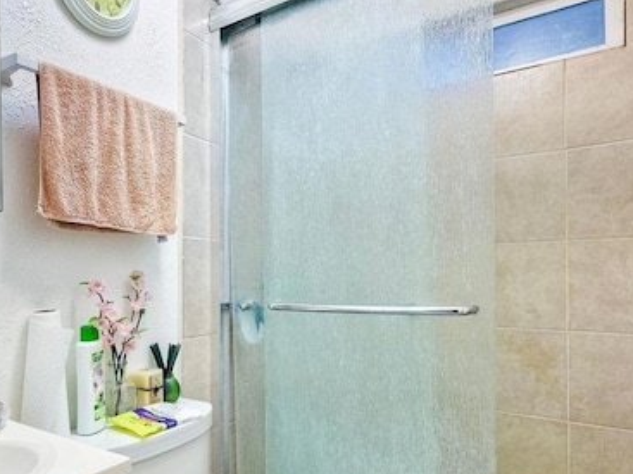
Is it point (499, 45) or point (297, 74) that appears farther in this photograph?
point (499, 45)

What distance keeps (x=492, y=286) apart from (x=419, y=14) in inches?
24.8

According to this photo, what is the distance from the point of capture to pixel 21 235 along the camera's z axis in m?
0.93

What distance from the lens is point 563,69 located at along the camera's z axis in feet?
5.89

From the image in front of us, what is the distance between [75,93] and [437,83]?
785 millimetres

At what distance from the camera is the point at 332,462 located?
4.07 ft

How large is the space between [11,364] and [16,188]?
37 centimetres

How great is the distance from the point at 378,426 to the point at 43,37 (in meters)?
1.19

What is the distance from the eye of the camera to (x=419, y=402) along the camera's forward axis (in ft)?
3.71

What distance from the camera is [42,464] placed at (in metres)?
0.62

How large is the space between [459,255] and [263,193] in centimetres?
57

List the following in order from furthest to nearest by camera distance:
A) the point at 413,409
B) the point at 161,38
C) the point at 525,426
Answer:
the point at 525,426, the point at 161,38, the point at 413,409

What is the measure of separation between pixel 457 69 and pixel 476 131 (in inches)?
5.7

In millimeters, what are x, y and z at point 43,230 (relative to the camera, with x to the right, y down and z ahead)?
(-598, -16, 981)

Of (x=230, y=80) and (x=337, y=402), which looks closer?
(x=337, y=402)

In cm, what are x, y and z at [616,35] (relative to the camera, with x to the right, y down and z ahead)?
(92, -62, 177)

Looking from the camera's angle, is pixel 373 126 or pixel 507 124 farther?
pixel 507 124

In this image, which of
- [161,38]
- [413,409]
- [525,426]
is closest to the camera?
[413,409]

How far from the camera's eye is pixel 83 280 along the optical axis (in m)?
1.05

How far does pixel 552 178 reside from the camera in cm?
178

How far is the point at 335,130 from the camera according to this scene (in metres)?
1.27

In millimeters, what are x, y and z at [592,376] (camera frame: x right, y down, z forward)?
(871, 462, 1684)

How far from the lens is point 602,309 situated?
168 centimetres
